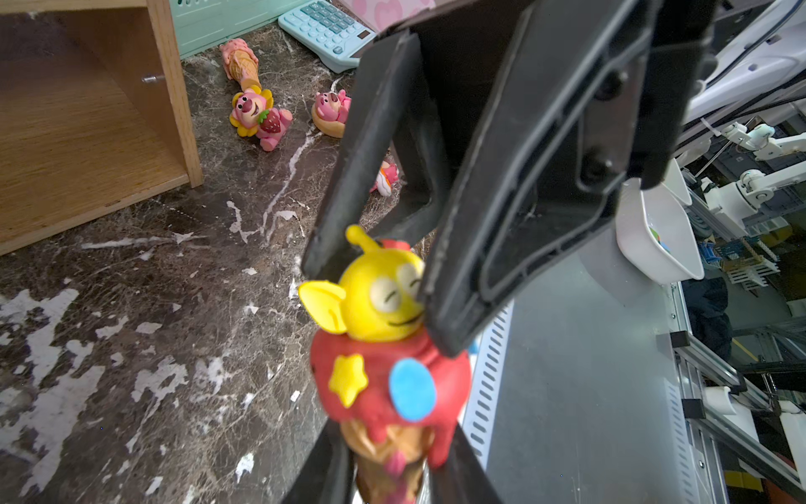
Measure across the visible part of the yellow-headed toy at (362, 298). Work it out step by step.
Actual span: about 2.1 cm
Endpoints: (347, 332), (387, 248)
Apparent span = sqrt((387 - 347)^2 + (332 - 248)^2) = 93 px
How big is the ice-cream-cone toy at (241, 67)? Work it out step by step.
Actual span: about 6.0 cm
Endpoints: (235, 39), (247, 89)
Apparent span = sqrt((247 - 235)^2 + (89 - 39)^2) = 51 px
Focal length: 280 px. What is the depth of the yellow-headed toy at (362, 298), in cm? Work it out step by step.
Distance from the camera = focal length * actual span / apparent span = 280 * 2.1 / 93 = 6.3 cm
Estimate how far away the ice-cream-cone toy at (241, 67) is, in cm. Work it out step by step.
Distance from the camera = focal length * actual span / apparent span = 280 * 6.0 / 51 = 32.9 cm
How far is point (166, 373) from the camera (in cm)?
22.2
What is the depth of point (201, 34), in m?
0.332
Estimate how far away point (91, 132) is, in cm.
24.4
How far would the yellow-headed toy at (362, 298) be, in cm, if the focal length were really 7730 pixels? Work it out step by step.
Distance from the camera = focal length * actual span / apparent span = 7730 * 2.1 / 93 = 174.5 cm
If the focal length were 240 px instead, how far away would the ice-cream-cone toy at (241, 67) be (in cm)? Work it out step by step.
Distance from the camera = focal length * actual span / apparent span = 240 * 6.0 / 51 = 28.2 cm
